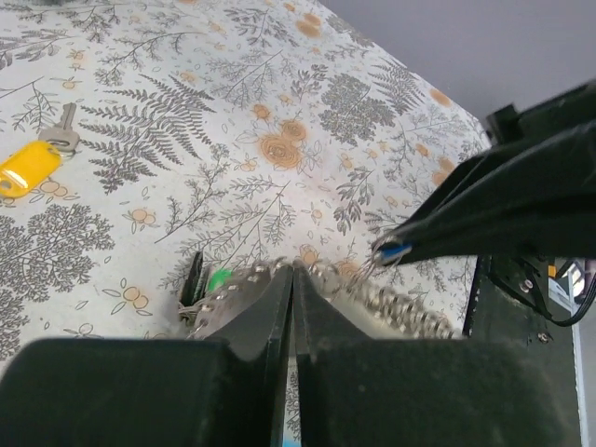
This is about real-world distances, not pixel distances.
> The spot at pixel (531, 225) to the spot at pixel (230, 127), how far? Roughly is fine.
About 27 centimetres
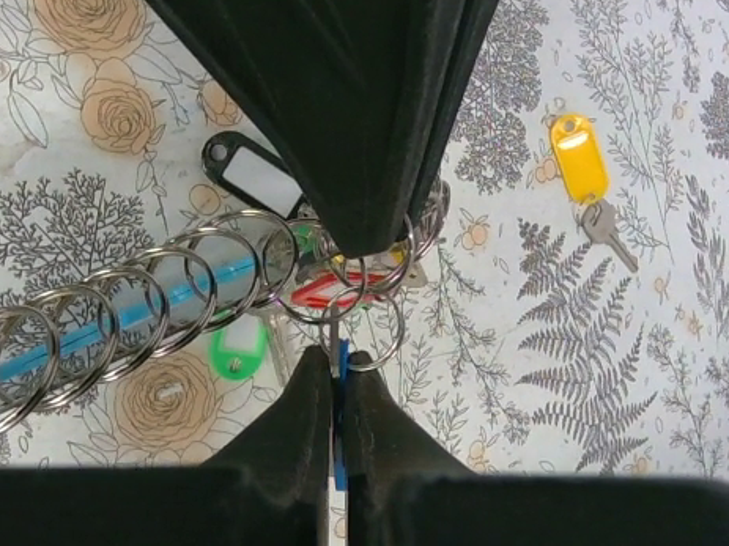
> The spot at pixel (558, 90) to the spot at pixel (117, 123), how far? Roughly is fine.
About 22 centimetres
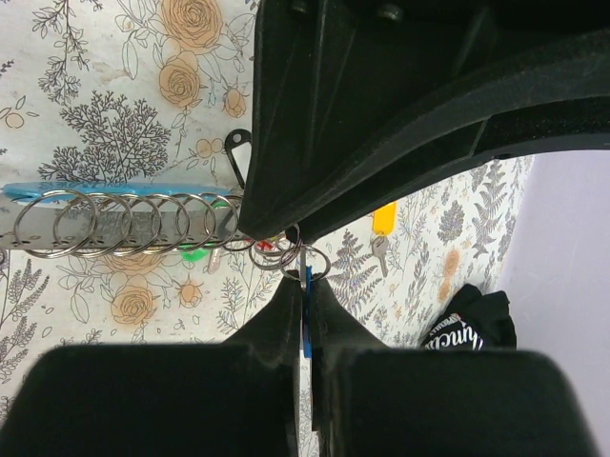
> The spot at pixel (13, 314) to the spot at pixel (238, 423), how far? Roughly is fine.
About 23 centimetres
